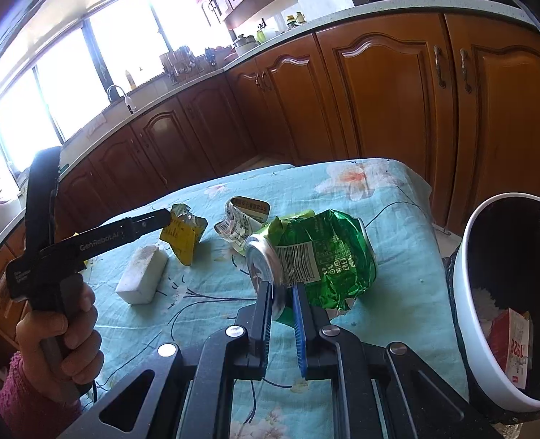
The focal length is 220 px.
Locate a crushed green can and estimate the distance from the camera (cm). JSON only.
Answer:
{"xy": [310, 260], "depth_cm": 12.8}

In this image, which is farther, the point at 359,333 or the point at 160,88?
the point at 160,88

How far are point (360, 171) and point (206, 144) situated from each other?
1.361 meters

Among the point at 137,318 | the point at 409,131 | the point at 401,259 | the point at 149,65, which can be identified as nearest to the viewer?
the point at 401,259

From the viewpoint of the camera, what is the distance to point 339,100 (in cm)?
70.3

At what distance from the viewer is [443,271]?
130mm

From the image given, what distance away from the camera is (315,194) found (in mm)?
266

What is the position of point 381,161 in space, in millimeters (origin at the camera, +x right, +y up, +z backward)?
(155, 83, -275)

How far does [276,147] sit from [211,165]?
0.480 meters

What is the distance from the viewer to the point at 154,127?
120.5 centimetres

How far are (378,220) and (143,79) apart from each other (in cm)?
208.6

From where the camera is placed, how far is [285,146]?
1.257 m

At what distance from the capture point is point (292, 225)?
0.457 feet

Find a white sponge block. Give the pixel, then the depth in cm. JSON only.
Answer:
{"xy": [142, 273], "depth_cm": 22.9}

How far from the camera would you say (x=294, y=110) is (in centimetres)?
96.1

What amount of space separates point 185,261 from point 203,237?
49 mm

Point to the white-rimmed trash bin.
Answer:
(470,307)

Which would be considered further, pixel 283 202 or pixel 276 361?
pixel 283 202

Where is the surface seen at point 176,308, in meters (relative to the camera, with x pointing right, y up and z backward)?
(-0.100, -0.092, -0.206)

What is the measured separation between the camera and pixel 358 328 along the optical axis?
0.128m
